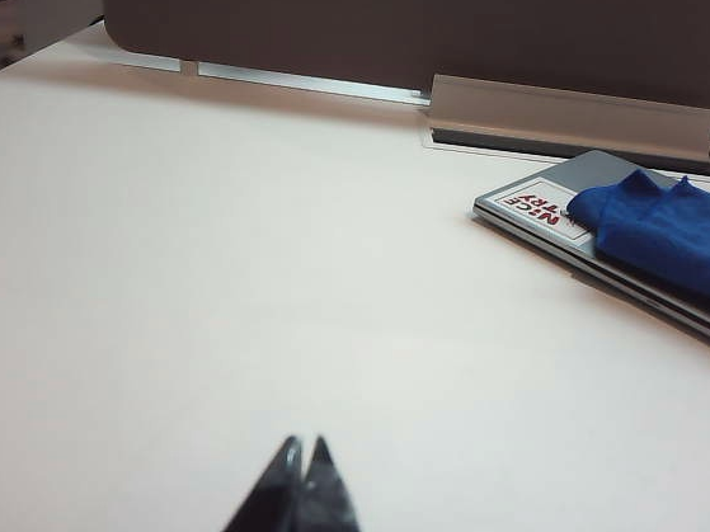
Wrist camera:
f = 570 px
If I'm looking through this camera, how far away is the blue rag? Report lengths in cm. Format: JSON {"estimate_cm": 39.4}
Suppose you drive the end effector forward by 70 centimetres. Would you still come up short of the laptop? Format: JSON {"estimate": false}
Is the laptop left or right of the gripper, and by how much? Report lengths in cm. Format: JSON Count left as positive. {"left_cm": -14.7}
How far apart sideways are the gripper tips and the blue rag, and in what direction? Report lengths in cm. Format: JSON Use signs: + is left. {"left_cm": -22.8}
